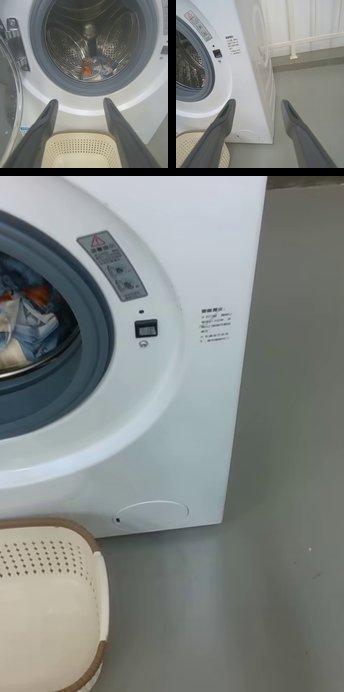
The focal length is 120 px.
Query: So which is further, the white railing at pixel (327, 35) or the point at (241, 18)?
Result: The white railing at pixel (327, 35)
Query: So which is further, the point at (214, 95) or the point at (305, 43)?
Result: The point at (305, 43)
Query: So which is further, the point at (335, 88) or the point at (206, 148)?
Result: The point at (335, 88)
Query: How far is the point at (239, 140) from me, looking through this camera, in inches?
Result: 20.3 inches
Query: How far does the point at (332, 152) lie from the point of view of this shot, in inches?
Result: 17.4 inches
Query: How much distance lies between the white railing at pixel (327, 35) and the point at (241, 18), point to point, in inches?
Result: 38.5 inches
